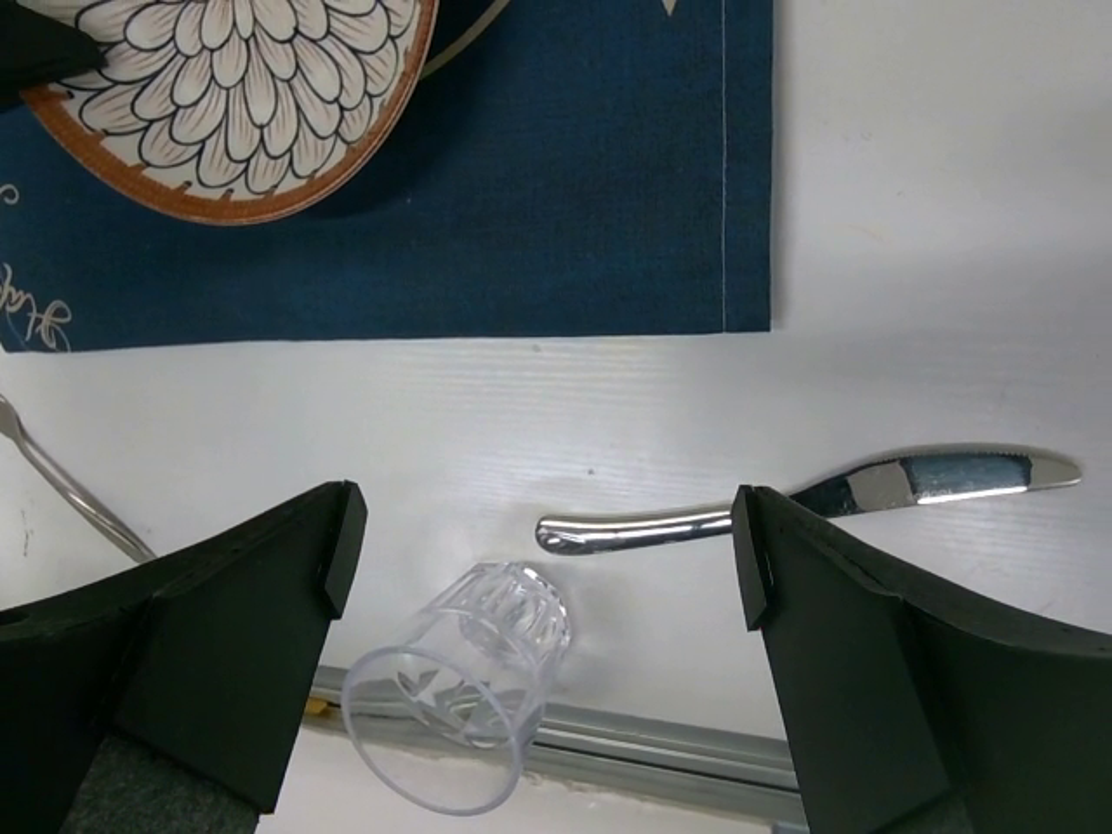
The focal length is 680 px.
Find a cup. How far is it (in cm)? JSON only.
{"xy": [511, 635], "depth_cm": 32.1}
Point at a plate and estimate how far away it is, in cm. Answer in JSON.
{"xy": [230, 112], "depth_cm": 30.2}
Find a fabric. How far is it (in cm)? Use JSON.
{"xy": [569, 183], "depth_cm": 27.7}
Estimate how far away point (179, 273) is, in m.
0.354
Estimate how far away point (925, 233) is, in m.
0.244
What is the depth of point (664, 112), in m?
0.257
